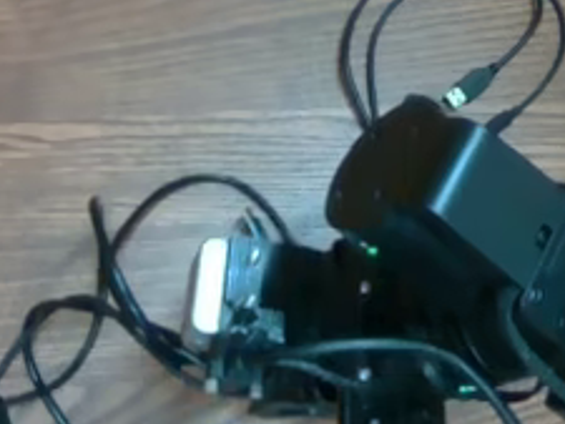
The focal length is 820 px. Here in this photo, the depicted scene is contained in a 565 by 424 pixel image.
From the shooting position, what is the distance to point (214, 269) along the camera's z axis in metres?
0.341

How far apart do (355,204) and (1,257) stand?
0.982 feet

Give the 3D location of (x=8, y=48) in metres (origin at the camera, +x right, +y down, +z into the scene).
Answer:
(-0.169, -0.104, 0.543)

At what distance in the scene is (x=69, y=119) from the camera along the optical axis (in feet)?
1.756

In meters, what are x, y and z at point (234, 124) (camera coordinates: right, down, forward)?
(-0.029, -0.058, 0.544)

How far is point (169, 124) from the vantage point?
54.1 cm

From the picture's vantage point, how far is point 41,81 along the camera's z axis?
53.9cm

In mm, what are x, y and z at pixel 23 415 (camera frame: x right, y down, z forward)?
(-141, 113, 494)

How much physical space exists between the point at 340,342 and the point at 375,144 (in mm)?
87

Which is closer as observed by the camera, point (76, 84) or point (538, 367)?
point (538, 367)

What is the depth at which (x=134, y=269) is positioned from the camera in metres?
0.518

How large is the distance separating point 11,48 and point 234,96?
140mm

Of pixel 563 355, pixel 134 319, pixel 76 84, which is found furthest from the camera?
pixel 76 84

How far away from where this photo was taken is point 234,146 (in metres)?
0.541

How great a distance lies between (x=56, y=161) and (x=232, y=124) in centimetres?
10.9

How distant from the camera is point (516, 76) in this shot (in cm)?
57.2

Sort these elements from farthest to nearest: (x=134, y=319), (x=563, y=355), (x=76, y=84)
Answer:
(x=76, y=84)
(x=134, y=319)
(x=563, y=355)

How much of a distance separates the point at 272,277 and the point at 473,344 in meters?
0.088

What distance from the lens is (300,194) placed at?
21.16 inches

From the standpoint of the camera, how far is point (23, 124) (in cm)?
53.2

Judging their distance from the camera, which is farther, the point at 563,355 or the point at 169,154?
the point at 169,154

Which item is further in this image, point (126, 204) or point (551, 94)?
point (551, 94)

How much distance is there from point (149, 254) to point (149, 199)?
34 millimetres
